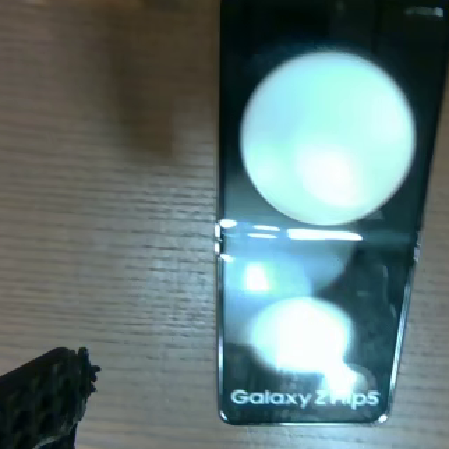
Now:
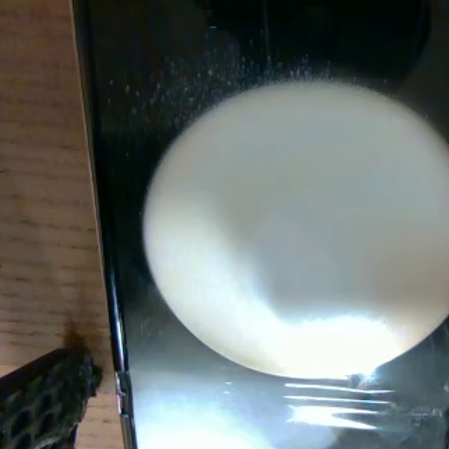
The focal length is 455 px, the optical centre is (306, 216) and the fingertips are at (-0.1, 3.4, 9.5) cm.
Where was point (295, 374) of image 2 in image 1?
[317, 221]
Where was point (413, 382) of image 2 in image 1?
[385, 225]
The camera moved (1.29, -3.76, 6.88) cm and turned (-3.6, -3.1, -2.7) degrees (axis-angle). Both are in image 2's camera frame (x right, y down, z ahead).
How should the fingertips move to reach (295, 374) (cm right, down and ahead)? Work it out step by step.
Same point in image 1: (317, 221)
Lens distortion: small
Without the rotation = (317, 221) rotated by (3.6, 3.1, 2.7) degrees = (342, 193)
Parallax in y = 193 - 374 = -181 px
Pixels from centre = 193 - 216 = -23 px
Depth = (focal length × move down - pixels from centre × move ahead) / parallax = (455 × (-3.76) - (-23) × 6.88) / (-181) = (-1710.8 - (-158.24)) / (-181) = -1552.56 / (-181) = 8.6 cm
Right of the camera = (x - centre x) × depth / focal length = (295 - 306) × 8.6 / 455 = -0.2 cm
Down from the camera = (y - centre y) × depth / focal length = (374 - 216) × 8.6 / 455 = 3.0 cm
From the fingertips = (right, down, depth) - fingertips = (-0.2, 3.0, 8.6) - (-0.1, 3.4, 9.5) = (-0.1, -0.4, -0.9) cm
Is that point where the fingertips would close? yes
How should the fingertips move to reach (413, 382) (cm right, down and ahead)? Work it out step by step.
Same point in image 1: (385, 225)
Lens distortion: small
Without the rotation = (385, 225) rotated by (3.6, 3.1, 2.7) degrees = (411, 201)
Parallax in y = 201 - 382 = -181 px
Pixels from centre = 201 - 216 = -15 px
Depth = (focal length × move down - pixels from centre × move ahead) / parallax = (455 × (-3.76) - (-15) × 6.88) / (-181) = (-1710.8 - (-103.2)) / (-181) = -1607.6 / (-181) = 8.9 cm
Right of the camera = (x - centre x) × depth / focal length = (413 - 306) × 8.9 / 455 = 2.1 cm
Down from the camera = (y - centre y) × depth / focal length = (382 - 216) × 8.9 / 455 = 3.2 cm
From the fingertips = (right, down, depth) - fingertips = (2.1, 3.2, 8.9) - (-0.1, 3.4, 9.5) = (2.2, -0.2, -0.6) cm
Is that point where the fingertips would close? maybe
